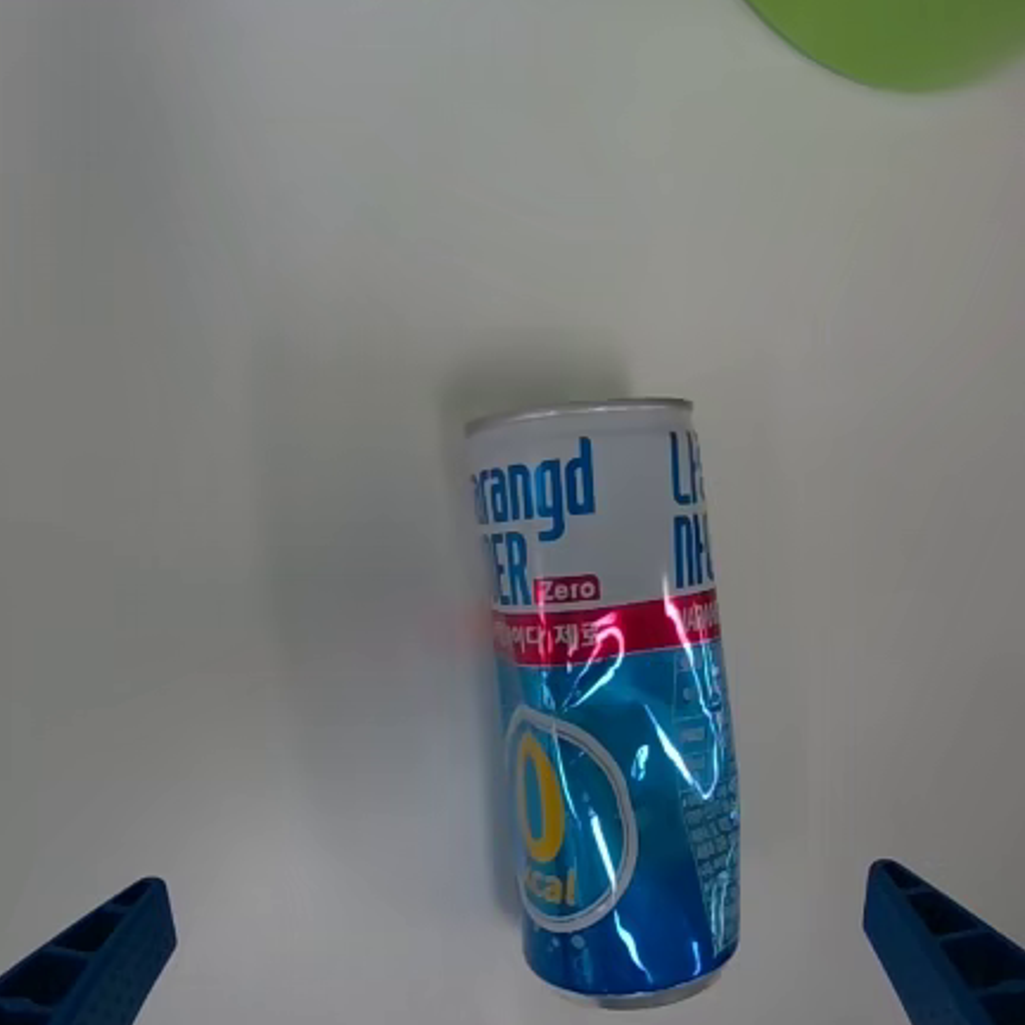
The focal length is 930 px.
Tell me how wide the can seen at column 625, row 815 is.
51 millimeters
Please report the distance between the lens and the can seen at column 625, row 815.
199 millimeters
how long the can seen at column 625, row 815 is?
129 millimeters
